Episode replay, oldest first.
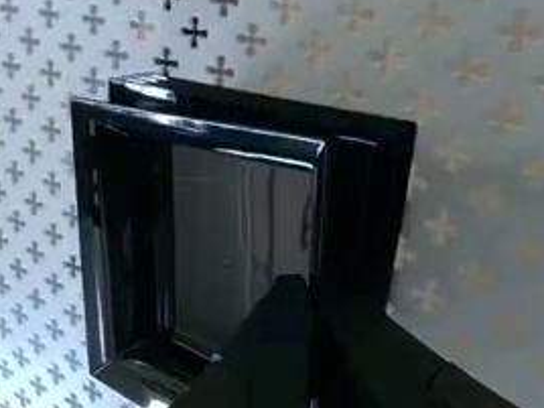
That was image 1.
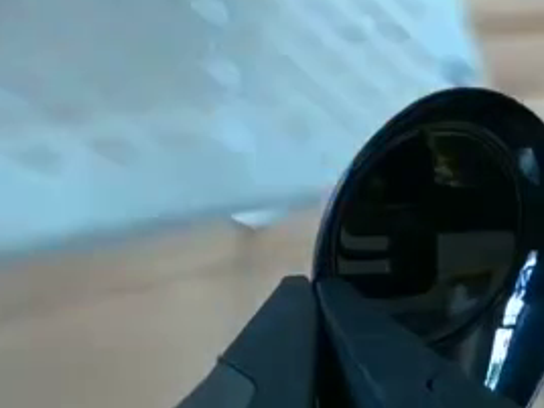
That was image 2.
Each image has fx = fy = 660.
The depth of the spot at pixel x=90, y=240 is 14 cm.
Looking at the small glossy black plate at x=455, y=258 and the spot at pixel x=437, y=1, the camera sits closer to the small glossy black plate at x=455, y=258.
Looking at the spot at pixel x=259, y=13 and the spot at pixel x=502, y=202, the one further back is the spot at pixel x=259, y=13.
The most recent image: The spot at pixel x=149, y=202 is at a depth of 15 cm.
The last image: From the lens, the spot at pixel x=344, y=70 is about 18 cm away.
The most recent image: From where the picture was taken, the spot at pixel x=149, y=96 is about 15 cm away.
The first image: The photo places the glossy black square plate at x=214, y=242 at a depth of 14 cm.
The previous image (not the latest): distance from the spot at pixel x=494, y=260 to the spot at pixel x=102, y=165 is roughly 8 cm
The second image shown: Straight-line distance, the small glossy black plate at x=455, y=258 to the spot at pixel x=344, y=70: 7 cm.
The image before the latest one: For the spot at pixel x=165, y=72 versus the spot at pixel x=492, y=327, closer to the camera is the spot at pixel x=492, y=327.
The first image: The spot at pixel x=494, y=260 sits 13 cm from the camera.
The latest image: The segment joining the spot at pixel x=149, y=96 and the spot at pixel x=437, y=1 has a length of 10 cm.
